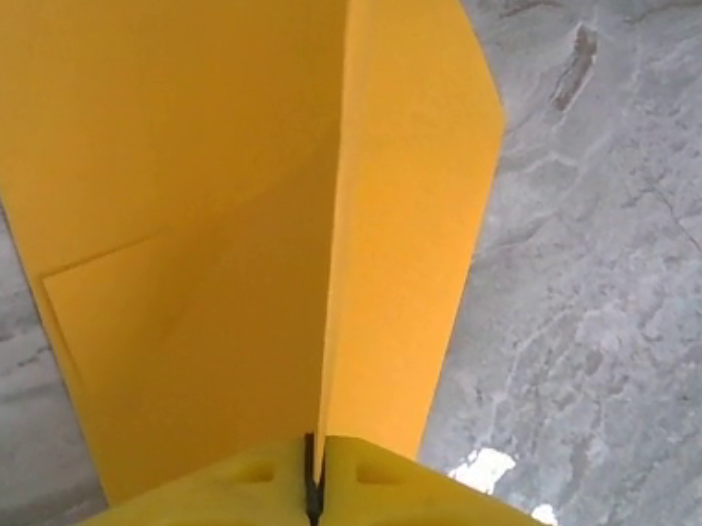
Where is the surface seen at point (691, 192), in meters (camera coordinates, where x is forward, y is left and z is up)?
(0.164, -0.075, 0.016)

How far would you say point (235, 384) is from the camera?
0.11 m

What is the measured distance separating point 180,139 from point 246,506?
62 mm

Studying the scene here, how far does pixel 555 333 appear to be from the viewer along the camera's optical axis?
0.14m

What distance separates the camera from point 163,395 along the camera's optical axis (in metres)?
0.11

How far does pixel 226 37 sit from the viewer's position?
0.395 ft

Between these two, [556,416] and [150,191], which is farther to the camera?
[556,416]

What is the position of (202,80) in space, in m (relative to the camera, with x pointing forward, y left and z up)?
(0.118, 0.025, 0.030)

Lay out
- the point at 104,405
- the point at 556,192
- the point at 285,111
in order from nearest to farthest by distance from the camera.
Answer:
the point at 104,405
the point at 285,111
the point at 556,192

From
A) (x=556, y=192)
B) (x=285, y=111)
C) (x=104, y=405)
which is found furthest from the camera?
(x=556, y=192)

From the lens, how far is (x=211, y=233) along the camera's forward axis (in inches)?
4.49

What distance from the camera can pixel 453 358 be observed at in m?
0.13

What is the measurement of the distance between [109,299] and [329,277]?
0.116ft

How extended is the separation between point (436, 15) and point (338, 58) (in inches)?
1.05

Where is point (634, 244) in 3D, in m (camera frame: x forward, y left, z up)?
(0.153, -0.058, 0.004)

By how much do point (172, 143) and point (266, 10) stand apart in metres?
0.03

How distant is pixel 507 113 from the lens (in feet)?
0.48

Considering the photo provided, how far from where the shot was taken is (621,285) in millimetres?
150

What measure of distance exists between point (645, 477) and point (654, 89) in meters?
0.08

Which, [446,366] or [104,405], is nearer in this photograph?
[104,405]

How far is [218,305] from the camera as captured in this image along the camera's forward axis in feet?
0.37

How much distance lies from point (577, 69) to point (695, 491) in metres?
0.09
